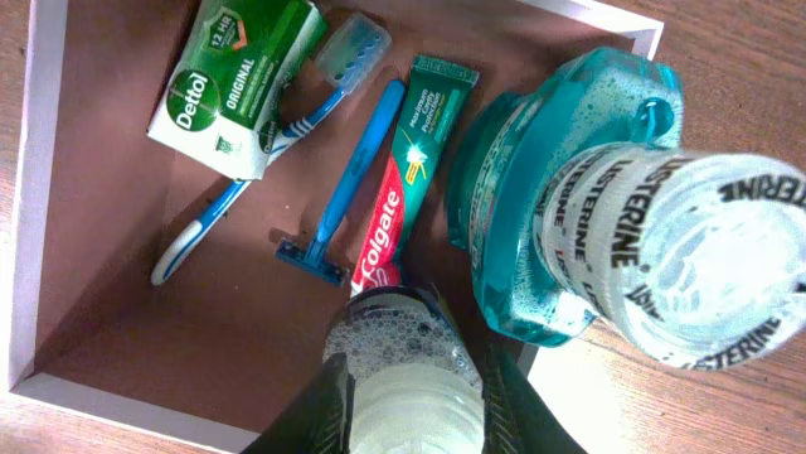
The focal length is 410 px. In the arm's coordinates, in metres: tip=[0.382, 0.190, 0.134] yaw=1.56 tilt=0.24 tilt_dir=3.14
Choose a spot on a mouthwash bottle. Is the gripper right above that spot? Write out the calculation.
Mouthwash bottle: pixel (608, 100)
Spot straight below the gripper: (401, 249)
Gap right in the picture ~ 0.047 m
Gap up in the picture ~ 0.064 m
Picture right, in the arm's axes = (cos(yaw), sin(yaw)) = (cos(1.56), sin(1.56)) = (0.011, 1.000)
Picture up, in the arm's axes = (-sin(yaw), cos(yaw)) = (-1.000, 0.011)
Move = gap right * picture right + gap up * picture up = 0.047 * (0.011, 1.000) + 0.064 * (-1.000, 0.011) = (-0.063, 0.048) m
Target = tip + move = (0.382, 0.190) + (-0.063, 0.048) = (0.319, 0.238) m
Length of the move = sqrt((-0.063)**2 + 0.048**2) = 0.079 m
Lined up (within 0.02 m)? 0.079 >= 0.02, so no
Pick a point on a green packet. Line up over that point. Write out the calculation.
Green packet: pixel (253, 38)
Spot straight below the gripper: (401, 249)
Gap right in the picture ~ -0.067 m
Gap up in the picture ~ 0.100 m
Picture right, in the arm's axes = (cos(yaw), sin(yaw)) = (cos(1.56), sin(1.56)) = (0.011, 1.000)
Picture up, in the arm's axes = (-sin(yaw), cos(yaw)) = (-1.000, 0.011)
Move = gap right * picture right + gap up * picture up = -0.067 * (0.011, 1.000) + 0.100 * (-1.000, 0.011) = (-0.101, -0.066) m
Target = tip + move = (0.382, 0.190) + (-0.101, -0.066) = (0.281, 0.124) m
Length of the move = sqrt((-0.101)**2 + (-0.066)**2) = 0.121 m
Already lined up (within 0.02 m)? 0.121 >= 0.02, so no
